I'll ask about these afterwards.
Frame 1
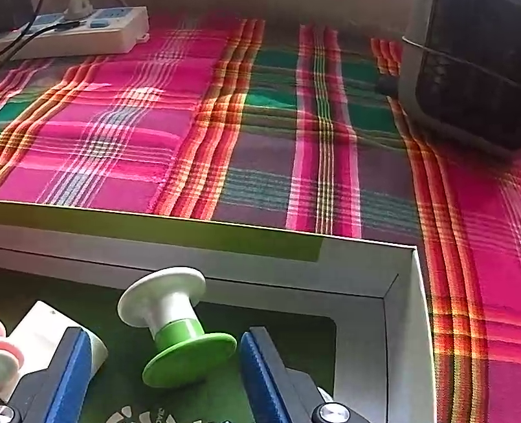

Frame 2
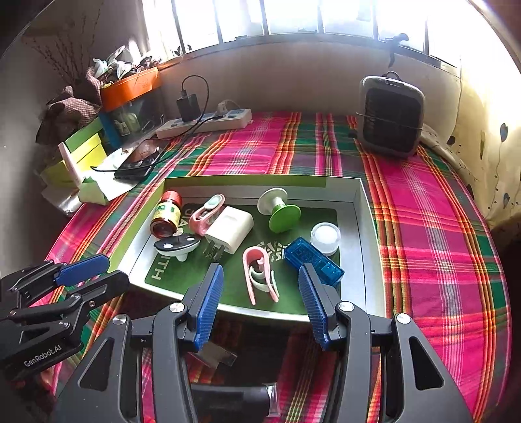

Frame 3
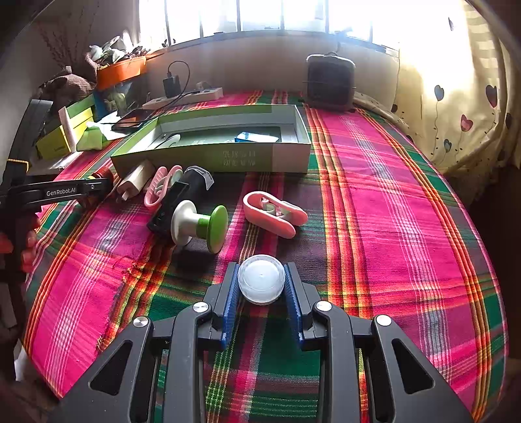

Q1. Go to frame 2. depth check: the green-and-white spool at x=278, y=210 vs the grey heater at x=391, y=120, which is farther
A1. the grey heater

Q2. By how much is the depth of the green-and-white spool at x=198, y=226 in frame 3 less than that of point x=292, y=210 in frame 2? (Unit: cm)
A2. 5.5 cm

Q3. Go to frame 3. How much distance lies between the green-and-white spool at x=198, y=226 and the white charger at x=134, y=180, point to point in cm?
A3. 10.8 cm

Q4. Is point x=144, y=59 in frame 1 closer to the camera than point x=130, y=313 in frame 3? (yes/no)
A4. no

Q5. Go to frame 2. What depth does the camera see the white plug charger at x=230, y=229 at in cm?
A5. 18.5 cm

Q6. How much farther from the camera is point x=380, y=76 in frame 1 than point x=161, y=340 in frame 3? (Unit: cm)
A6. 26.3 cm

